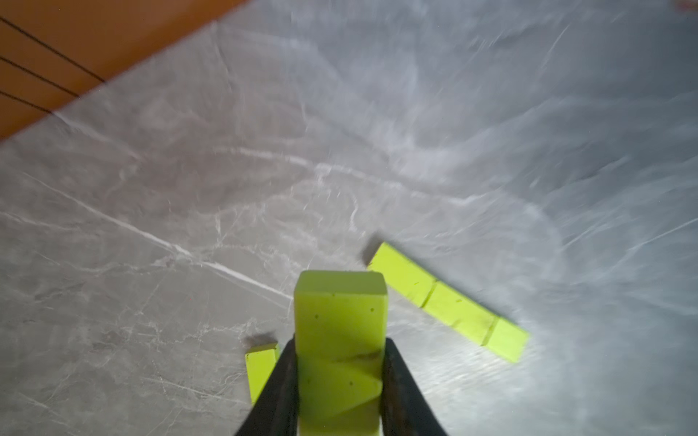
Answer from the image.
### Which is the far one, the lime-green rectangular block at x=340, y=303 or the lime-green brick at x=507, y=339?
The lime-green brick.

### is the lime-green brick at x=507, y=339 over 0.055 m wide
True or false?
False.

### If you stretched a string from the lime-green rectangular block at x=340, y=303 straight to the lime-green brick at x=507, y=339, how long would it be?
Approx. 219 mm.

